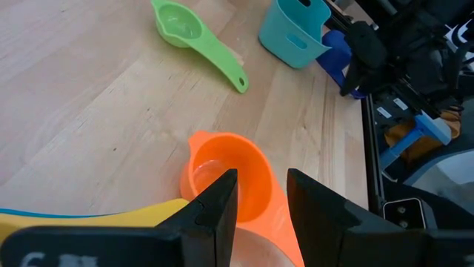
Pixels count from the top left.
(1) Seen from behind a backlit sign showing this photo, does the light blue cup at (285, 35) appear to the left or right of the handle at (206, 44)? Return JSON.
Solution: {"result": "left"}
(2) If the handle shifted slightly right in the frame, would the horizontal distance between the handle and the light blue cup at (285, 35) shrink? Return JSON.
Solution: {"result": "yes"}
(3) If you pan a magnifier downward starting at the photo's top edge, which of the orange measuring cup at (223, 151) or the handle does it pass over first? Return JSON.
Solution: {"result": "the handle"}
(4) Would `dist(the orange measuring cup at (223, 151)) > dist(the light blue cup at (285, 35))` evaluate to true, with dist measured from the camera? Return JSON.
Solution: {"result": "no"}
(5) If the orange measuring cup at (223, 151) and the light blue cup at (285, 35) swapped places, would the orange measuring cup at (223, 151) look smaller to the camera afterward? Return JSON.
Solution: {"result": "yes"}
